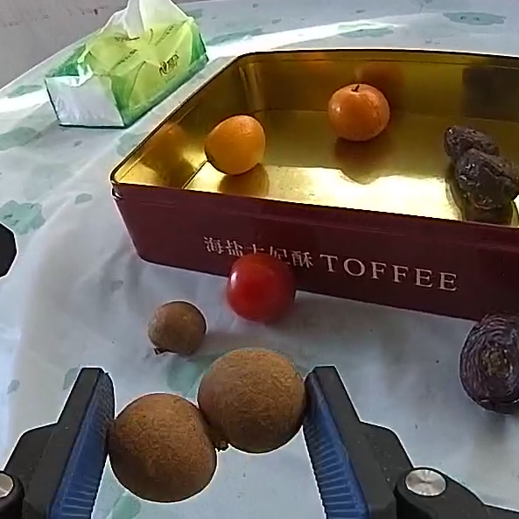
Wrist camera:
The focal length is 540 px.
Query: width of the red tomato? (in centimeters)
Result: 3.0
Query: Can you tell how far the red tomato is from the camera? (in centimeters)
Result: 23.2
